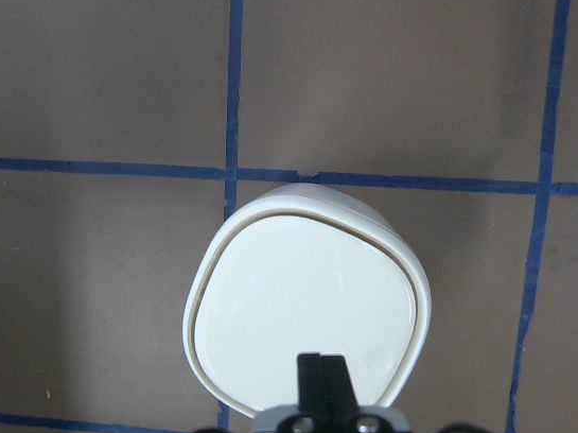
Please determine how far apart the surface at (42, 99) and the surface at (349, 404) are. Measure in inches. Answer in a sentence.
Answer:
Between the surface at (42, 99) and the surface at (349, 404), the distance is 14.7 in.
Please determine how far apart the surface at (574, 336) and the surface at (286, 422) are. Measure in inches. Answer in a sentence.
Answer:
Between the surface at (574, 336) and the surface at (286, 422), the distance is 14.1 in.
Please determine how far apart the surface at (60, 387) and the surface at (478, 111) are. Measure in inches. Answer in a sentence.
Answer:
Between the surface at (60, 387) and the surface at (478, 111), the distance is 16.7 in.
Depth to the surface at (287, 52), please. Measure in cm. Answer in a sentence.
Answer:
The camera is separated from the surface at (287, 52) by 37.1 cm.
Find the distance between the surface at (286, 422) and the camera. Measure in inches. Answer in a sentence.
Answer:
The surface at (286, 422) sits 4.6 in from the camera.
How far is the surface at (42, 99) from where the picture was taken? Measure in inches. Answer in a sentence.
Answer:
The camera sees the surface at (42, 99) at a depth of 15.5 in.
